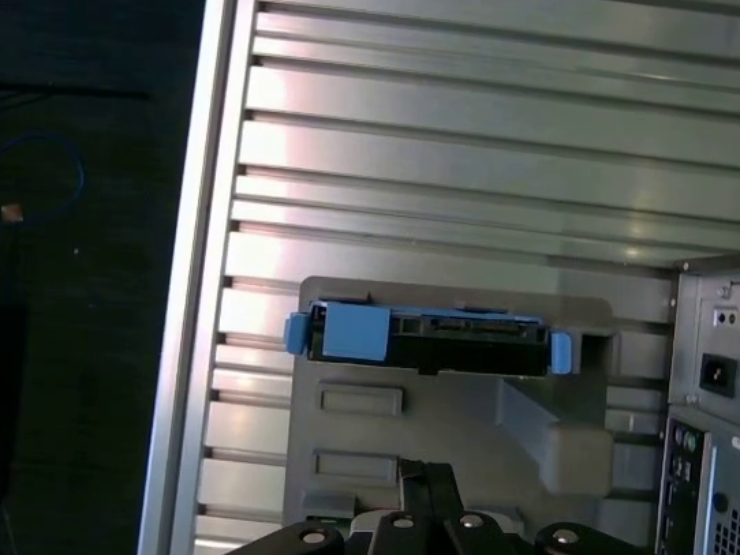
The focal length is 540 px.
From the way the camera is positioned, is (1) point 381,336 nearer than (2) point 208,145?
Yes

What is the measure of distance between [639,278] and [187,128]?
1.099 metres

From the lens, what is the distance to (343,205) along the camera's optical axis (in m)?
0.383

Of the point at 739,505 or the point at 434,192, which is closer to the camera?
the point at 739,505

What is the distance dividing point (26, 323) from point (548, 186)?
1248 mm

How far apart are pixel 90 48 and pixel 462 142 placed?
46.97 inches

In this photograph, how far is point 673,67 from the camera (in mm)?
377

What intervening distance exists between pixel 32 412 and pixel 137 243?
1.446 ft

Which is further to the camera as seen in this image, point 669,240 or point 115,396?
point 115,396

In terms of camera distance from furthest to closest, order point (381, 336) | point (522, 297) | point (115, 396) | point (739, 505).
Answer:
point (115, 396) > point (522, 297) > point (739, 505) > point (381, 336)

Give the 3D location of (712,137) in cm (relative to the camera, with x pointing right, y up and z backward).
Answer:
(24.8, 10.2, -37.6)

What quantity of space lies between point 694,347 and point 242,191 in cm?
33.2

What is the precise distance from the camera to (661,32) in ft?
1.234

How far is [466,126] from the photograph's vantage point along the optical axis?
381 mm

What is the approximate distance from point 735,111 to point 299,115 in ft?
1.037

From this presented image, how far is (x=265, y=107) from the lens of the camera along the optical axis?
1.265 ft

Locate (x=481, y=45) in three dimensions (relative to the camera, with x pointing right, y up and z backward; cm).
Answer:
(8.0, 16.7, -38.1)

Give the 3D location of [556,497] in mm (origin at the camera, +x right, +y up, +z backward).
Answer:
(129, -152, -366)

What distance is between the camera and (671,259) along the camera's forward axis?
375 mm

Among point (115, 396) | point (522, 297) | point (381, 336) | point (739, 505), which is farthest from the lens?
point (115, 396)

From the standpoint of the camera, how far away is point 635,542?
0.372m

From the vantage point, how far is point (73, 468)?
1221 millimetres

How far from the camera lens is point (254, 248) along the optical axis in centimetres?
38.4
